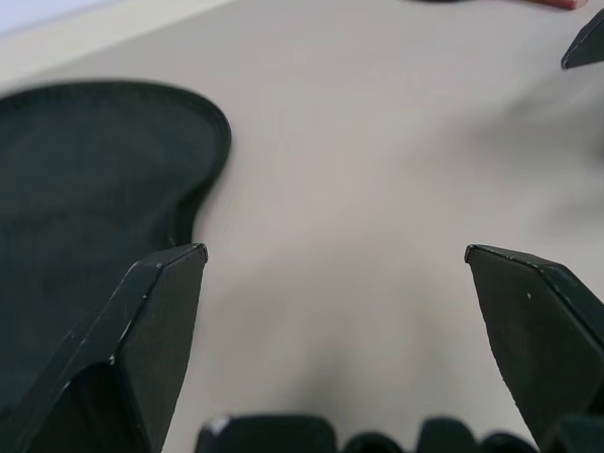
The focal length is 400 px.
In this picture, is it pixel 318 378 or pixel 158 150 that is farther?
pixel 158 150

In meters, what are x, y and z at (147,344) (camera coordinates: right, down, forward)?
(-0.026, 0.020, 0.068)

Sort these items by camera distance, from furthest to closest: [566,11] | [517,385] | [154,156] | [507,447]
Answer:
[566,11], [154,156], [517,385], [507,447]

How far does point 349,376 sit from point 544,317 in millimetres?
101

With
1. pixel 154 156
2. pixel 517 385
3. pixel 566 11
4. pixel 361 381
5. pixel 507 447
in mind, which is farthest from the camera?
pixel 566 11

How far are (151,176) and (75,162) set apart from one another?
0.062 m

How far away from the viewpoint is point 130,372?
62 mm

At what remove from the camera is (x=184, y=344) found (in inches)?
3.37

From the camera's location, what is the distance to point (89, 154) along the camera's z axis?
0.887 ft

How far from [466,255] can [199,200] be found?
0.545 feet

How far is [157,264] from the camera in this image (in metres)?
0.078

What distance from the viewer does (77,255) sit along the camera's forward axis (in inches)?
8.18

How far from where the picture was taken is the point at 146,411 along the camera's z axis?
67 millimetres

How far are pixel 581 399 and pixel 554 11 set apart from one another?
0.457 metres

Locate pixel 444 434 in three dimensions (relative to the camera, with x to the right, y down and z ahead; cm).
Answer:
(2.1, 3.1, 5.8)

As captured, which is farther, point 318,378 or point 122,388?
point 318,378

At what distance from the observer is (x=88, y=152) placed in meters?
0.273

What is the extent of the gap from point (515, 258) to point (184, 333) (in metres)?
0.073

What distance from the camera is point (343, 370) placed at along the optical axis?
0.161 metres

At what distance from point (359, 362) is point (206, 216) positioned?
12.0 cm

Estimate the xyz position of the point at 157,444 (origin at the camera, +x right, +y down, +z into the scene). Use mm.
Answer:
(-26, 39, 71)

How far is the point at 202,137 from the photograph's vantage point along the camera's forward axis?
0.901 ft
